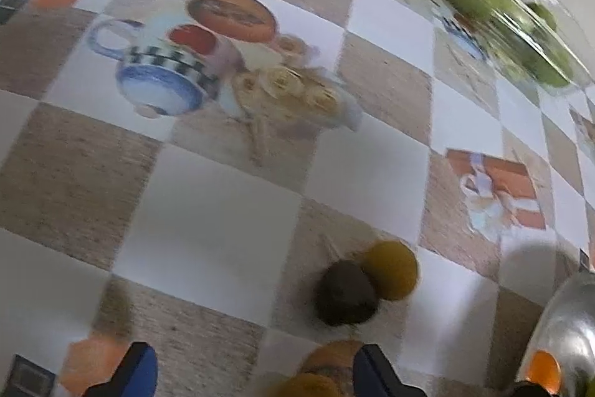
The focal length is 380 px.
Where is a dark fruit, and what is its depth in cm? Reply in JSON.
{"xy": [346, 296], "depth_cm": 14.3}
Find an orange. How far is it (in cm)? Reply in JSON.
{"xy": [544, 369], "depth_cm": 15.1}
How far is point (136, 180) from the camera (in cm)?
15.2
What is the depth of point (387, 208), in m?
0.180
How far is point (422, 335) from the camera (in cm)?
17.0
